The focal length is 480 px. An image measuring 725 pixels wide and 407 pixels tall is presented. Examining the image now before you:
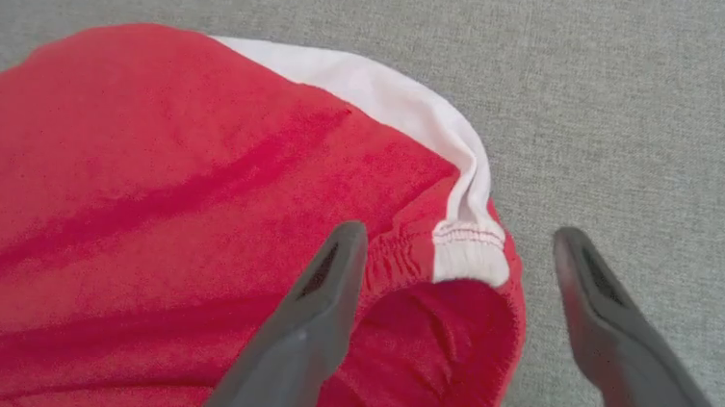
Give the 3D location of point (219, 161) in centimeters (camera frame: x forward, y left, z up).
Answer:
(16.2, 4.5, 1.4)

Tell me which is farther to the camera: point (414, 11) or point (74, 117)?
point (414, 11)

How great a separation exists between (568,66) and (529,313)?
0.10 meters

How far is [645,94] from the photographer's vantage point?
175 millimetres

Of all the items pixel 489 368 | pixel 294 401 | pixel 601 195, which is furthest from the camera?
pixel 601 195

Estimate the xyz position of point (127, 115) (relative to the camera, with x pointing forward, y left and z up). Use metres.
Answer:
(0.166, 0.075, 0.028)

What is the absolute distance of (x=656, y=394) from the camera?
0.07 meters

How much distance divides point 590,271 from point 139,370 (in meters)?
0.13

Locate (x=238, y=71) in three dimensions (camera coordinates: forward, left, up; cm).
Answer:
(17.9, 4.4, 4.7)

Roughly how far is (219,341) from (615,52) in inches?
7.27

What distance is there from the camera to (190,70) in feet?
0.57

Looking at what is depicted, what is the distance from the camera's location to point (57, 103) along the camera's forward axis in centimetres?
16.8

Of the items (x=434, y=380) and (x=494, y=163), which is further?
(x=494, y=163)

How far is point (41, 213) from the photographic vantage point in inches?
6.14

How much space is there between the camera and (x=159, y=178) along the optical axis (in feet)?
0.52

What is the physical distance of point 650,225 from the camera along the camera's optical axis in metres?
0.16

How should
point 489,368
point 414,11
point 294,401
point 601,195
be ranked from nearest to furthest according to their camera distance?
point 294,401
point 489,368
point 601,195
point 414,11

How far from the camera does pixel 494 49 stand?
192mm

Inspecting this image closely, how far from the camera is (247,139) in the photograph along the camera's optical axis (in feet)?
0.54

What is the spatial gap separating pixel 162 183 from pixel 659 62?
192 millimetres

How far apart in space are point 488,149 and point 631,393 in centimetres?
11.9

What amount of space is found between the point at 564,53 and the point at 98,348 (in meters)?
0.20
